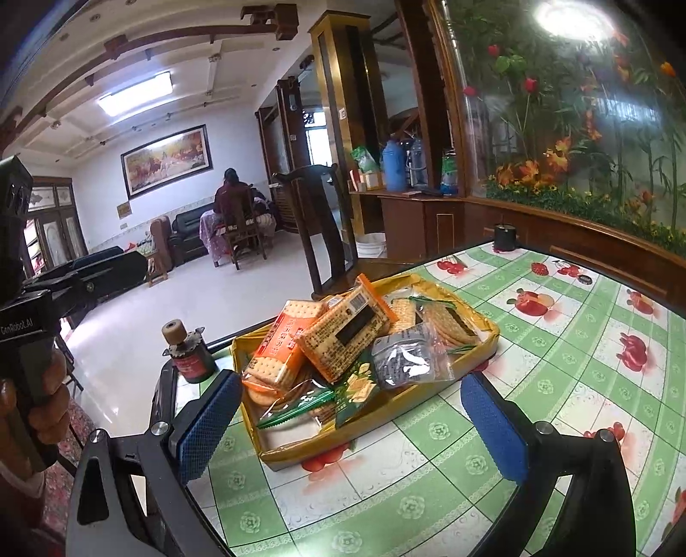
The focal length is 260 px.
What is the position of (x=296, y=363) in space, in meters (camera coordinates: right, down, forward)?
(-0.052, 0.067, 0.251)

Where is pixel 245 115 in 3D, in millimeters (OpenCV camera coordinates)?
(-2002, -3456, 3901)

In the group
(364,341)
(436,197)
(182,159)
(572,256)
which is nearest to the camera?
(364,341)

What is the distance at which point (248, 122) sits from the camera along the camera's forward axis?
3.997 meters

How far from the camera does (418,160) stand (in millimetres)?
1525

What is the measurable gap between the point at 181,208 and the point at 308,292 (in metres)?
3.586

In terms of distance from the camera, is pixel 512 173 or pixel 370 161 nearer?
pixel 512 173

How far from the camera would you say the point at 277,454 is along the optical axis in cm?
18.9

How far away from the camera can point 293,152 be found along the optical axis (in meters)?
3.367

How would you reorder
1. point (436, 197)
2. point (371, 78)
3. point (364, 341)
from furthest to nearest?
point (371, 78) > point (436, 197) > point (364, 341)

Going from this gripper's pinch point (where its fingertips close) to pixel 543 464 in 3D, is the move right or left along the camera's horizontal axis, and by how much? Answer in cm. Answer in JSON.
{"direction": "right", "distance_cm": 5.2}

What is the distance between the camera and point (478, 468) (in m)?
0.170

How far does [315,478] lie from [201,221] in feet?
11.870

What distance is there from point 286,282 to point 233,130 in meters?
3.670

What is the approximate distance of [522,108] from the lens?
0.832 meters

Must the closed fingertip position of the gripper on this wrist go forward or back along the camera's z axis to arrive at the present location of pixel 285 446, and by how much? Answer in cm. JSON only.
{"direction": "forward", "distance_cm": 6.4}

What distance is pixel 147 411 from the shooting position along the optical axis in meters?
1.175

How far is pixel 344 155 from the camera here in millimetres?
2048

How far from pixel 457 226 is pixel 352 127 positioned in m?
1.221

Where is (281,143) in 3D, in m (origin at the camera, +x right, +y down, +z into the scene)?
(-1.208, -2.660, 3.975)

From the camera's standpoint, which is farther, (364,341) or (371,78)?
(371,78)

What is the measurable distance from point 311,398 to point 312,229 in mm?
3893

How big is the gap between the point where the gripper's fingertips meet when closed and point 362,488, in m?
0.134

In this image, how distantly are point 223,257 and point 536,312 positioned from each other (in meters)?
3.635

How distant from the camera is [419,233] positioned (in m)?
1.558

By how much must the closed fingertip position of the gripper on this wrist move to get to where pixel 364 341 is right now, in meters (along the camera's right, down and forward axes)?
(0.014, 0.012, 0.145)

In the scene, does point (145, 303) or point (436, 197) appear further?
point (145, 303)
